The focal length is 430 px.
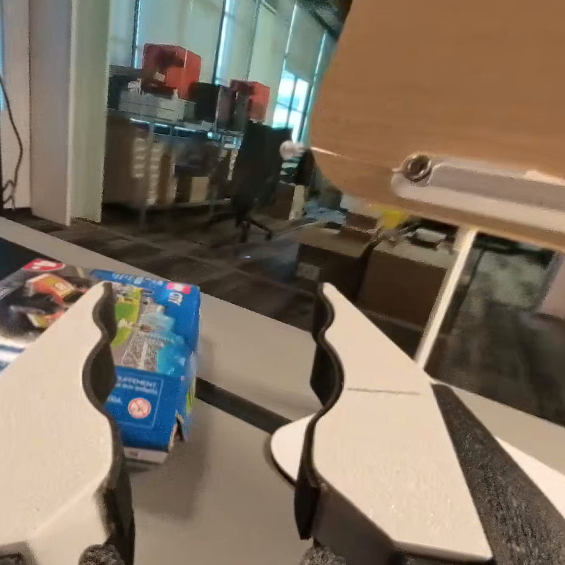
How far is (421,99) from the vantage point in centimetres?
23.4

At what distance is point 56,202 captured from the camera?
3.193m

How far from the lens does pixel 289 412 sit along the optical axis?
0.967 feet

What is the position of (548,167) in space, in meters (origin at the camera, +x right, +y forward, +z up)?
(0.107, 0.207, 0.046)

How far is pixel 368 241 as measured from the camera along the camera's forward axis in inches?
116.48

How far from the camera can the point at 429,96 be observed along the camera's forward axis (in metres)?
0.233

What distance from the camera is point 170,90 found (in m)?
3.718

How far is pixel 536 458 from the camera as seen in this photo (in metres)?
0.318

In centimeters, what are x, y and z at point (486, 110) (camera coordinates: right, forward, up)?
(8.7, 22.1, 7.5)

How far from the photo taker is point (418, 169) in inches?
8.44

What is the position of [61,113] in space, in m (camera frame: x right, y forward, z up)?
(-1.629, 3.017, 1.205)

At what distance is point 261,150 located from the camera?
11.998 ft
